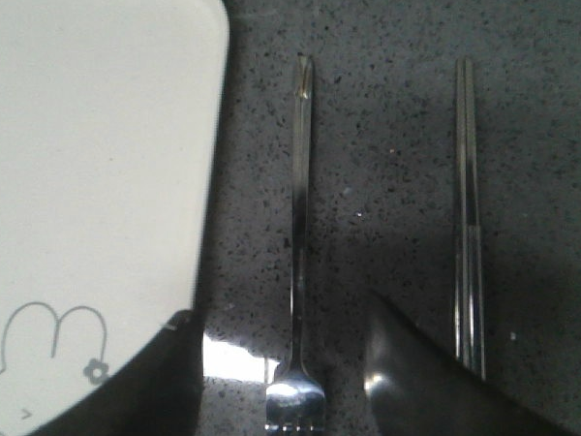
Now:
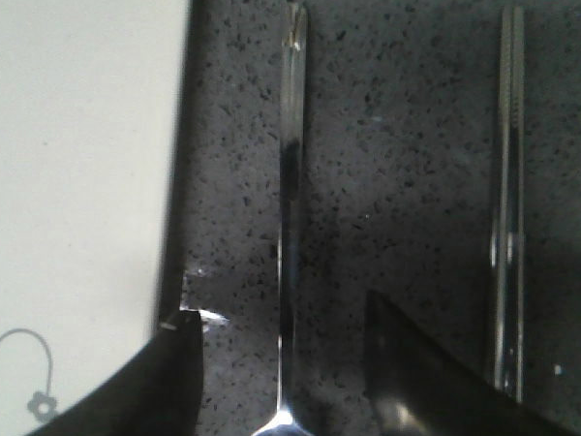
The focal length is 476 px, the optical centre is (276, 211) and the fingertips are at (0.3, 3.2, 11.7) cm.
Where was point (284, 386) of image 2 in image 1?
[294, 350]
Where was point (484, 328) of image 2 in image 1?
[453, 303]
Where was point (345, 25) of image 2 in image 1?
[340, 72]
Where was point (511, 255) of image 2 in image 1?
[472, 244]
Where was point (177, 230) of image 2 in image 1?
[211, 226]
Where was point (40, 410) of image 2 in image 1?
[94, 374]
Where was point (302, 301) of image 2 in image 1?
[309, 283]
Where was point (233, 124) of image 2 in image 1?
[256, 145]
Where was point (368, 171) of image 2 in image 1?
[360, 180]
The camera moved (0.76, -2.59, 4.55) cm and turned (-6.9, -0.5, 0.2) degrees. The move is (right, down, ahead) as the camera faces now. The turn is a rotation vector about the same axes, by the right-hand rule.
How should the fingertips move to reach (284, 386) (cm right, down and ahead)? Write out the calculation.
Match in image 1: (294, 350)
Lens distortion: small
Corrected for the turn = (294, 350) rotated by (6.9, 0.5, -0.2) degrees = (298, 290)
Parallax in y = 290 - 386 = -96 px
Pixels from centre = 290 - 211 = 79 px
Depth = (focal length * move down - pixels from centre * move ahead) / parallax = (476 * (-2.59) - 79 * 4.55) / (-96) = (-1232.84 - 359.45) / (-96) = -1592.29 / (-96) = 16.6 cm
Right of the camera = (x - centre x) * depth / focal length = (284 - 276) * 16.6 / 476 = 0.3 cm
Down from the camera = (y - centre y) * depth / focal length = (386 - 211) * 16.6 / 476 = 6.1 cm
From the fingertips = (right, down, depth) - fingertips = (0.3, 6.1, 16.6) - (0.3, 3.2, 11.7) = (0.0, 2.9, 4.9) cm
If I closed now, would that point be between the fingertips? no
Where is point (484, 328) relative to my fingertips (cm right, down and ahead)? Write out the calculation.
Match in image 1: (453, 303)
Lens distortion: small
Corrected for the turn = (453, 303) rotated by (6.9, 0.5, -0.2) degrees = (455, 244)
Parallax in y = 244 - 328 = -84 px
Pixels from centre = 244 - 211 = 33 px
Depth = (focal length * move down - pixels from centre * move ahead) / parallax = (476 * (-2.59) - 33 * 4.55) / (-84) = (-1232.84 - 150.15) / (-84) = -1382.99 / (-84) = 16.5 cm
Right of the camera = (x - centre x) * depth / focal length = (484 - 276) * 16.5 / 476 = 7.2 cm
Down from the camera = (y - centre y) * depth / focal length = (328 - 211) * 16.5 / 476 = 4.1 cm
From the fingertips = (right, down, depth) - fingertips = (7.2, 4.1, 16.5) - (0.3, 3.2, 11.7) = (6.9, 0.9, 4.8) cm
If I closed now, would that point be between the fingertips? no
